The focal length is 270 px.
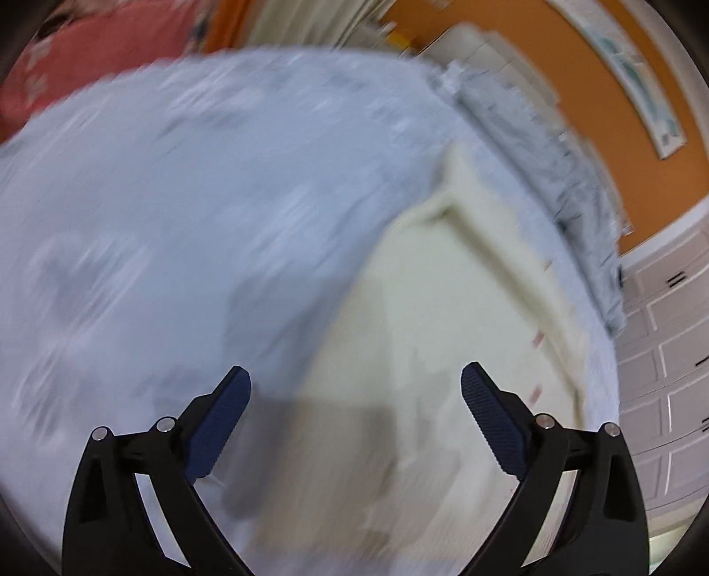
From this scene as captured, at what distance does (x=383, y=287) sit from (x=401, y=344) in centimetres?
4.2

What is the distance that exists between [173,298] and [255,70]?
29.7 cm

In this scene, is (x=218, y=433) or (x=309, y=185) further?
(x=309, y=185)

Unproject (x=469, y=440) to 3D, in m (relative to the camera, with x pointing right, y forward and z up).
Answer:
(0.093, 0.182, -0.123)

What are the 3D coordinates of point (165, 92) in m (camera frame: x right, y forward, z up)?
(-0.177, 0.159, 0.184)

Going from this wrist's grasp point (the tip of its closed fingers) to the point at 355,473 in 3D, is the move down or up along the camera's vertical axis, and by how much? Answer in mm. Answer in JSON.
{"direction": "down", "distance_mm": 70}

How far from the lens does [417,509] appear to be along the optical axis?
135mm

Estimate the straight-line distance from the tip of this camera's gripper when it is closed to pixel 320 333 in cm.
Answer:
3.2

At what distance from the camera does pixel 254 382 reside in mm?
125

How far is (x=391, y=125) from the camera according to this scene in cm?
33.5

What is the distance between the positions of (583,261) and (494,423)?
113.7cm

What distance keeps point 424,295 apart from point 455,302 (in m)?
0.040

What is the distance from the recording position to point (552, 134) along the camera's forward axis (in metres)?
1.031

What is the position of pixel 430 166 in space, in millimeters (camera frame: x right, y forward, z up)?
(105, 337, 166)

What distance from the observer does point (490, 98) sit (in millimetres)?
765

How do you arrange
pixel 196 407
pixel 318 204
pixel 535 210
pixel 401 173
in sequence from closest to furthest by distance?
pixel 196 407, pixel 318 204, pixel 401 173, pixel 535 210

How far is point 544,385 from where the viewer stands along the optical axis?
287 millimetres

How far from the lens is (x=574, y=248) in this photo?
80.8 cm

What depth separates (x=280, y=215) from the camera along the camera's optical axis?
174mm

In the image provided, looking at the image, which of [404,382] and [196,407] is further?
[404,382]

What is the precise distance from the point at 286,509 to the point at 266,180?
0.207m

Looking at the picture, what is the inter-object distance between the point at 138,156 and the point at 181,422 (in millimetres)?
178

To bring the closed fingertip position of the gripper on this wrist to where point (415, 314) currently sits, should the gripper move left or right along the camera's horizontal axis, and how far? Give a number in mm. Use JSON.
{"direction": "right", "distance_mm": 47}

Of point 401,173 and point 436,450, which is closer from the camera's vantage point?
point 436,450

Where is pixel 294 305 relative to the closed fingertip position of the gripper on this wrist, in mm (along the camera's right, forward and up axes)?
(-33, 23, 25)

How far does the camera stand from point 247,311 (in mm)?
138

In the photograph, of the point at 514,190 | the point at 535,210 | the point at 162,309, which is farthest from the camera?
the point at 535,210
